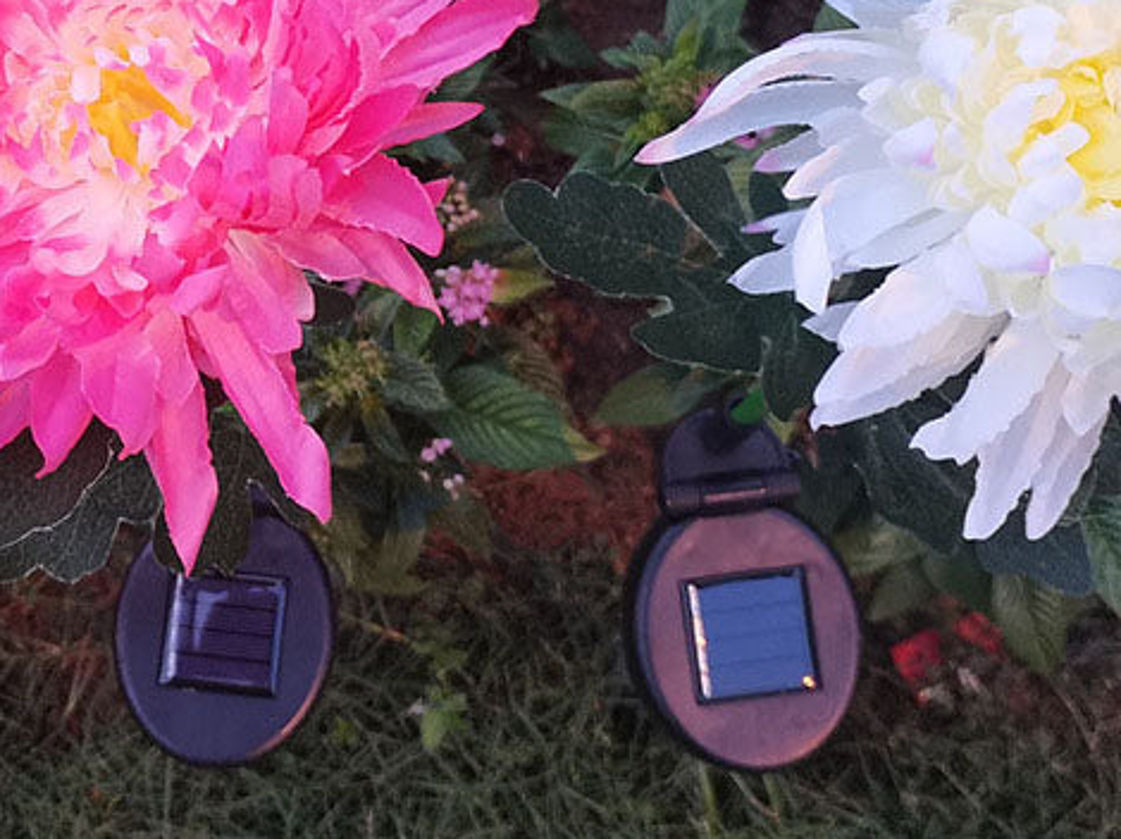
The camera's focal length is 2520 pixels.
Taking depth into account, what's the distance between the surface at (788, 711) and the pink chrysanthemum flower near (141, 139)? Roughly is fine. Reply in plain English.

Straight-line distance, the surface at (788, 711) to the pink chrysanthemum flower near (141, 139): 11in.

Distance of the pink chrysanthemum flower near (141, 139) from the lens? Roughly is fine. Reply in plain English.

Looking through the camera, the pink chrysanthemum flower near (141, 139) is about 17in away.

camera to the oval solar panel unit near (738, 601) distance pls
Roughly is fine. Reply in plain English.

The distance between the lens and the oval solar panel unit near (738, 601) is 26in.

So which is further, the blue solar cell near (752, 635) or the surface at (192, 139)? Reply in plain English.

Measured from the camera, the farther of the blue solar cell near (752, 635) and the surface at (192, 139) is the blue solar cell near (752, 635).

